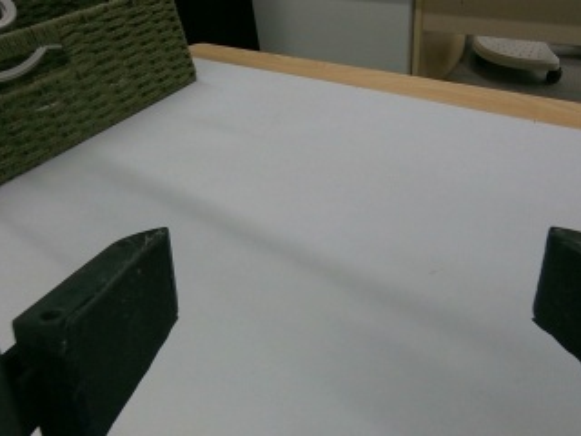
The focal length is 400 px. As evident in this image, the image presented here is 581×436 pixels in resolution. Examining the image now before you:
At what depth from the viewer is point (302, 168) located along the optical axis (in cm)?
36.4

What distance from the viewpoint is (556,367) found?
0.196 m

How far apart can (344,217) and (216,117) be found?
0.758ft

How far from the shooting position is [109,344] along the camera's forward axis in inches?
2.77

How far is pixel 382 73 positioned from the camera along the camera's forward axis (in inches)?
20.82

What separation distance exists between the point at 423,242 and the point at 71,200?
1.042 feet

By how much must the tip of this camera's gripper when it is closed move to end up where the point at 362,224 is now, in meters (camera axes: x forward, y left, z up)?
(0.188, -0.038, 0.002)

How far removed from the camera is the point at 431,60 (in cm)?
154.9

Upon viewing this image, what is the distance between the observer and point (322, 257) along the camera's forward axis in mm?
281

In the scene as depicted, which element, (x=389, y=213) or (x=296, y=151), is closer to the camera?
(x=389, y=213)

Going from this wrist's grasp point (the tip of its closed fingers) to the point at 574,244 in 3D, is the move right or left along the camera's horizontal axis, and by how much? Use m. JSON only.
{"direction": "right", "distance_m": 0.042}

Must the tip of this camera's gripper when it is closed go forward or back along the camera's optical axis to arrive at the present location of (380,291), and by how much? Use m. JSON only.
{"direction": "forward", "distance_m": 0.140}

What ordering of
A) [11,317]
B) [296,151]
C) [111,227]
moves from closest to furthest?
[11,317], [111,227], [296,151]

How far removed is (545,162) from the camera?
1.041ft

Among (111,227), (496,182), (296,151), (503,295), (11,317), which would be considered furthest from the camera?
(296,151)

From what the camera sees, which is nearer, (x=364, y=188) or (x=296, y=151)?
(x=364, y=188)

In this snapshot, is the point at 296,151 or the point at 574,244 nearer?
the point at 574,244

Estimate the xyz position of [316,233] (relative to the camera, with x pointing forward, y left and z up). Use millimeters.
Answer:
(299, -21, -12)

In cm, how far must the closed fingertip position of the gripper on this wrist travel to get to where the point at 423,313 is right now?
14.8

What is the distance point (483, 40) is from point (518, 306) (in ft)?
6.007

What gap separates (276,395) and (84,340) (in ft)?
0.557

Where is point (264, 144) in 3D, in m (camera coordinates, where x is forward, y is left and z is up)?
(0.403, 0.026, 0.075)

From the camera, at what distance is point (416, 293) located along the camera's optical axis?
24.6 centimetres

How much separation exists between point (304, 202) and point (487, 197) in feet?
0.477

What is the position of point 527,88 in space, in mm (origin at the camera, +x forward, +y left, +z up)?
(1573, -991, 544)

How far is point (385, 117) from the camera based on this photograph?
0.408m

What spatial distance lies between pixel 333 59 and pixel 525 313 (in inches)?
61.46
